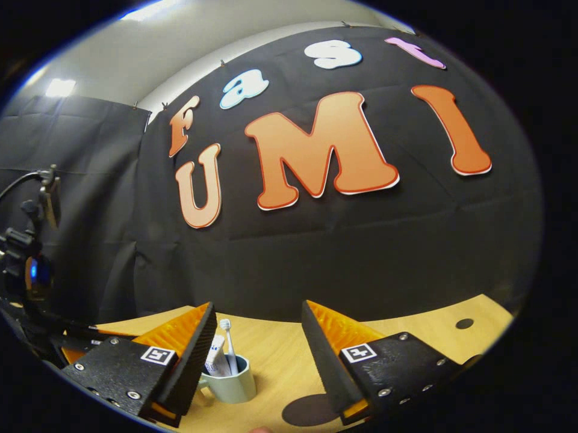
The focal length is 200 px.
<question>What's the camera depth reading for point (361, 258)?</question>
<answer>422 mm</answer>
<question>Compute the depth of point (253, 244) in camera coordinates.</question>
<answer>548 mm</answer>
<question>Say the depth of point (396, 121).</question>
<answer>361 mm</answer>
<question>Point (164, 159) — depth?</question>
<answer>799 mm</answer>
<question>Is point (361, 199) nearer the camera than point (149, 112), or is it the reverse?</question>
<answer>Point (361, 199)</answer>
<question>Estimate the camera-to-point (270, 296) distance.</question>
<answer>525 mm</answer>
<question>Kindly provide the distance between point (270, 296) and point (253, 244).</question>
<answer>185 mm</answer>
